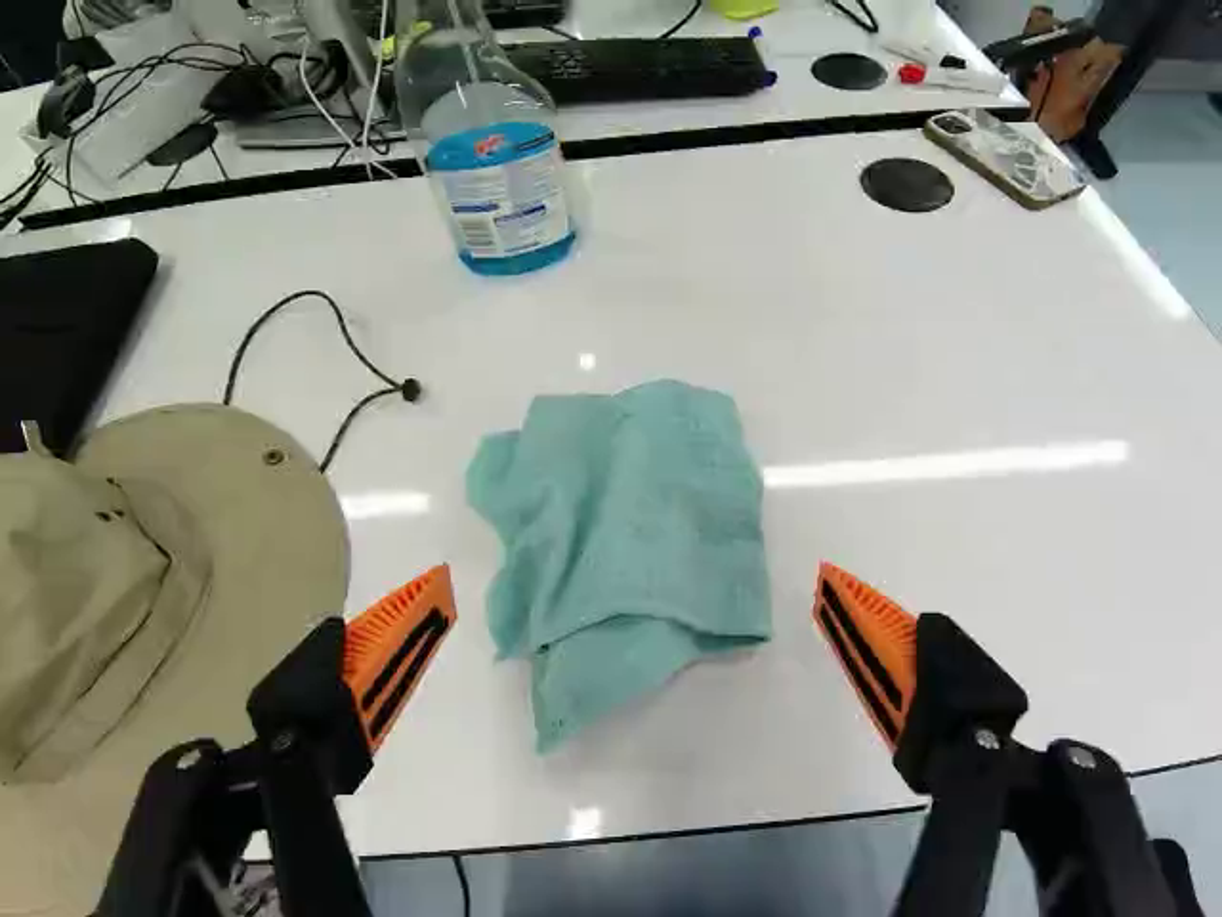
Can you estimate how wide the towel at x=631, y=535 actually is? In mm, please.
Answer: Approx. 169 mm.
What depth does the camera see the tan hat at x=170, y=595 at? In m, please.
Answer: Approx. 0.262 m.
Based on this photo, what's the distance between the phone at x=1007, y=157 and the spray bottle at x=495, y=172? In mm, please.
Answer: Approx. 511 mm.
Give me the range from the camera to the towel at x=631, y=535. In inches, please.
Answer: Approx. 9.9 in.
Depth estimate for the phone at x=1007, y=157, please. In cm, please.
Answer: Approx. 45.6 cm.
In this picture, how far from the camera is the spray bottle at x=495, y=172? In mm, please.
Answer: Approx. 345 mm.
